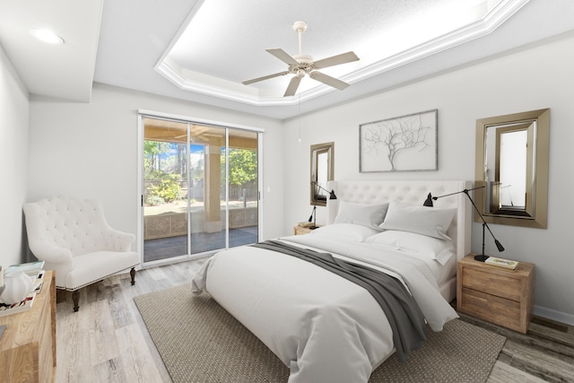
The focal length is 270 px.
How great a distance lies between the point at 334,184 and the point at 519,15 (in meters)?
2.70

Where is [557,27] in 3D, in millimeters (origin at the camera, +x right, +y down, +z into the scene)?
(2251, -1366, 2283)

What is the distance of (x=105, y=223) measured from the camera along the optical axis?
3377mm

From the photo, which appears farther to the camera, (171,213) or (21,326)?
(171,213)

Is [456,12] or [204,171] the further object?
[204,171]

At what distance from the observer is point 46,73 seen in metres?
2.55

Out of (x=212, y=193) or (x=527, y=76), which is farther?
(x=212, y=193)

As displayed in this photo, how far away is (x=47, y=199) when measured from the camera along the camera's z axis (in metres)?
3.08

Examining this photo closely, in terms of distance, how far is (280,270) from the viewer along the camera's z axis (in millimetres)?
2117

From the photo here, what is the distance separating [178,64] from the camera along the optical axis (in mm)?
3447

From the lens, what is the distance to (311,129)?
192 inches

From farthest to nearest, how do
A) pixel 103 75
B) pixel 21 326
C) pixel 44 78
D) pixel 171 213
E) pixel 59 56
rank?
pixel 171 213 → pixel 103 75 → pixel 44 78 → pixel 59 56 → pixel 21 326

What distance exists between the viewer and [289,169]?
539 cm

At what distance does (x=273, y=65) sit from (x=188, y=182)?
2.18 metres

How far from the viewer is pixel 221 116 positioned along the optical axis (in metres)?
4.64

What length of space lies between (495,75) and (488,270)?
1932 mm

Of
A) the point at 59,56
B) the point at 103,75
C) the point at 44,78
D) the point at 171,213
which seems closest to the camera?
the point at 59,56

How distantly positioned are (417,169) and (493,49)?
138 cm

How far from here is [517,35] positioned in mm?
2402

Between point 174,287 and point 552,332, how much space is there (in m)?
3.64

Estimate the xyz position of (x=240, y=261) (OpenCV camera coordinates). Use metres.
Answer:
(-0.41, 0.62, 2.41)

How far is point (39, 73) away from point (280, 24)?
2.30 m

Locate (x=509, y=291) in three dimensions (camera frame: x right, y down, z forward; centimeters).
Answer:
(188, 85, 231)
